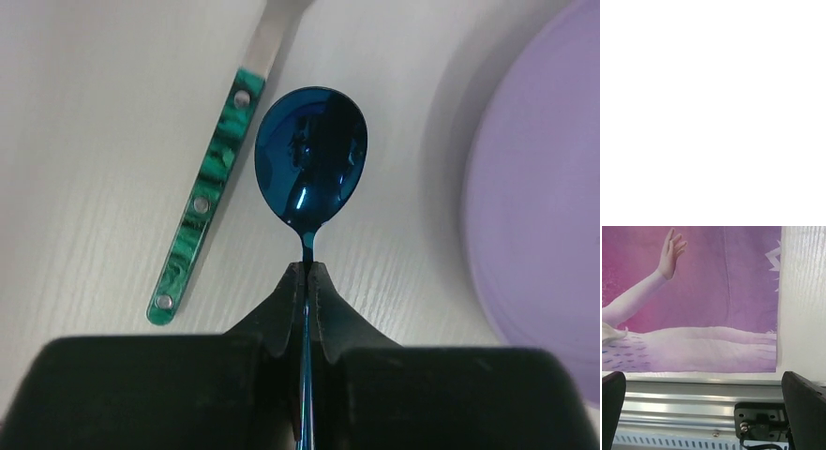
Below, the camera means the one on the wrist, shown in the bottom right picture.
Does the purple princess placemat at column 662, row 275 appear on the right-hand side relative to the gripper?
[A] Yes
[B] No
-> [B] No
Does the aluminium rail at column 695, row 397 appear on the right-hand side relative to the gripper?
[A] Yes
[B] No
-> [B] No
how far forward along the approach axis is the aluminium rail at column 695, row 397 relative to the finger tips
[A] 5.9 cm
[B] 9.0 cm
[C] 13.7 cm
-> [B] 9.0 cm
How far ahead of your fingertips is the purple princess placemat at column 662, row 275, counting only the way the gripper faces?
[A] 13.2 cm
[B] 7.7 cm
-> [A] 13.2 cm
